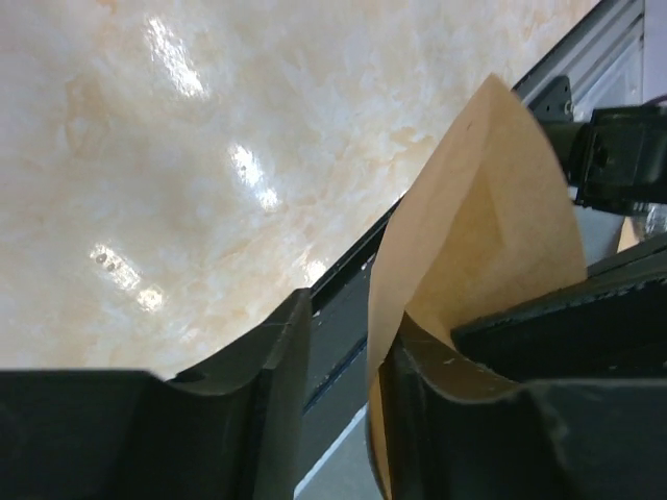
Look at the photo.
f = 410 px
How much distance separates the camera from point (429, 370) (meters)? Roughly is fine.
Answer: 0.08
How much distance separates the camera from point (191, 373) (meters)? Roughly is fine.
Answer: 0.08
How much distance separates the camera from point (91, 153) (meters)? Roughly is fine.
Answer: 0.20
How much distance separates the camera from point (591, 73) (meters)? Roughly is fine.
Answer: 0.49
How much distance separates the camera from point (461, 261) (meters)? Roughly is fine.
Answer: 0.12
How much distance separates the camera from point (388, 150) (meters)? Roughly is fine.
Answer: 0.32
